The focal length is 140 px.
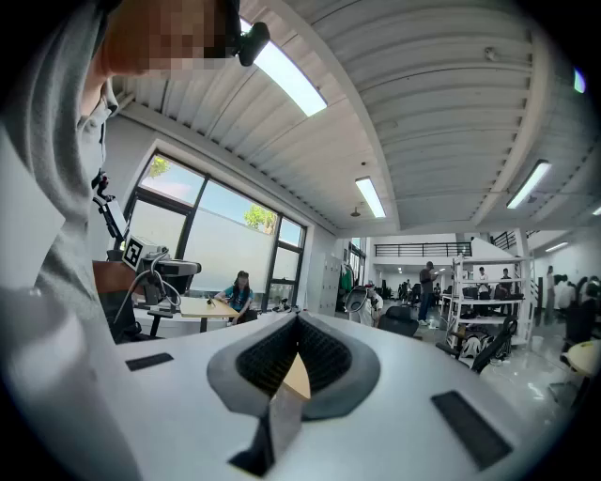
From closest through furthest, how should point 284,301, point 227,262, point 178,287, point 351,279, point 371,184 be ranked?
point 178,287 < point 371,184 < point 227,262 < point 284,301 < point 351,279

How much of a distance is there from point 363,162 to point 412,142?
69.2 cm

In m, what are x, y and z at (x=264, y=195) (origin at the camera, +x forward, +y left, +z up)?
(2.496, 0.637, 0.842)

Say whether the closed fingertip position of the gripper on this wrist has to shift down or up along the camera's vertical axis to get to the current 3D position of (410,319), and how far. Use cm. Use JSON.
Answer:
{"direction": "down", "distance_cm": 83.6}

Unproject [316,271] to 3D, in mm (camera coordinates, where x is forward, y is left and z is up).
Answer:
(3255, -415, -705)

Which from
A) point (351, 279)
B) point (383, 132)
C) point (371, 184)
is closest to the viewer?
point (383, 132)

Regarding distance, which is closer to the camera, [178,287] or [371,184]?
[178,287]

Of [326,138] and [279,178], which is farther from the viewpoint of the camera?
[279,178]

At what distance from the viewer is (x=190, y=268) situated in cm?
27.5

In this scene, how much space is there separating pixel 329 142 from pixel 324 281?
2698 mm

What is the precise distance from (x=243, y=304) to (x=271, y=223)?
1737 millimetres

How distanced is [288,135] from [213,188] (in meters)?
1.496

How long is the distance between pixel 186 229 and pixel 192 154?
1097mm

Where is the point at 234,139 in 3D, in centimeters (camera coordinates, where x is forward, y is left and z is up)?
(165.9, 91.9, 145.4)

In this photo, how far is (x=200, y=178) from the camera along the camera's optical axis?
192.7cm

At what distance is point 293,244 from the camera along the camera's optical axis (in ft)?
11.689

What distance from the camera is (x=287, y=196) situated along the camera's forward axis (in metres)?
2.817

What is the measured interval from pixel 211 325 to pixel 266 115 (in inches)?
112.04

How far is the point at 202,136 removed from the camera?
5.096ft

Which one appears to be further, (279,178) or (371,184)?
(279,178)

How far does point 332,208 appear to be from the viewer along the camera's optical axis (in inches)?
126.92

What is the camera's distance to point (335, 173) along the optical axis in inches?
82.49

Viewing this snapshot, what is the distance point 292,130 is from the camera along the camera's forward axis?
4.800 feet

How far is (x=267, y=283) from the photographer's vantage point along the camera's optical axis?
286.8 centimetres

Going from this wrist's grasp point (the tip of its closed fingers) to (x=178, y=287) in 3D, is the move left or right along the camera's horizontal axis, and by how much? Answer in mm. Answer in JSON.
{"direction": "left", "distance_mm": 288}

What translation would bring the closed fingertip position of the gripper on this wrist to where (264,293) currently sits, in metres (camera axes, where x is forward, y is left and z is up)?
(2.717, 0.718, -1.028)

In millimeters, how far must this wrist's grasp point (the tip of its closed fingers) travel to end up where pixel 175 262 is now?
317
